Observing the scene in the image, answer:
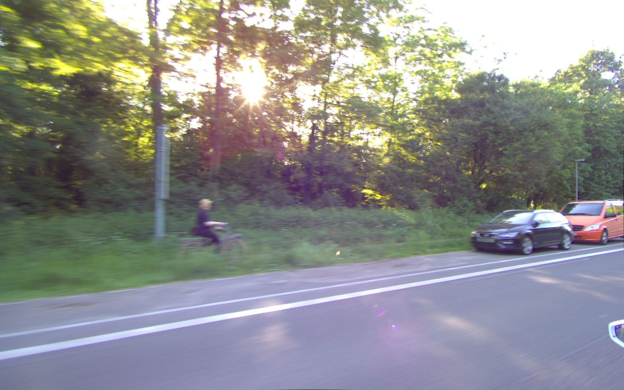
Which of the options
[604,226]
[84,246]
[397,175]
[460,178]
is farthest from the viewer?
[397,175]

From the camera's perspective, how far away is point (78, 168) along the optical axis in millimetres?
17838

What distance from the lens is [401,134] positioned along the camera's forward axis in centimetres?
2268

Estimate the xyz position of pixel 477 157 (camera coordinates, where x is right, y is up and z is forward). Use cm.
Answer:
(1067, 250, 2086)

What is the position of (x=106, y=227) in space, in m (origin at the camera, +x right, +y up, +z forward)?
(-6.92, -0.98, 10.66)

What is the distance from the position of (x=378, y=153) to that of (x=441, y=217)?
512cm

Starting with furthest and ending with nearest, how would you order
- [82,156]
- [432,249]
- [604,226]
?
[82,156] > [604,226] > [432,249]

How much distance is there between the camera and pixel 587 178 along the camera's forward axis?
29.4m

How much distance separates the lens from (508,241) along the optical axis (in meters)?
10.4

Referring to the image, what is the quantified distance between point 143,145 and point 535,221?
29135 millimetres

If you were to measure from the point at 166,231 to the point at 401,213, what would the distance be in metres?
11.6

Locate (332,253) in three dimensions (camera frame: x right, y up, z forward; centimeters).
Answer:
(53, -160, 958)

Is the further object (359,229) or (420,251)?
(359,229)

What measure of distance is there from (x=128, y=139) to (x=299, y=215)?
70.0ft

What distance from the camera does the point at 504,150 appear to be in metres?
18.6

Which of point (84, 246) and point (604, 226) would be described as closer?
point (84, 246)

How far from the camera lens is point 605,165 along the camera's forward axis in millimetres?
30024

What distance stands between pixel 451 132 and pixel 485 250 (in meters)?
11.2

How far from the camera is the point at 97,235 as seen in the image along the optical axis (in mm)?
10238

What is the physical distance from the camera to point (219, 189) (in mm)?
19487

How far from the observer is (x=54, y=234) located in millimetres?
10200

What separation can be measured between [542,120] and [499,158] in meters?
3.10
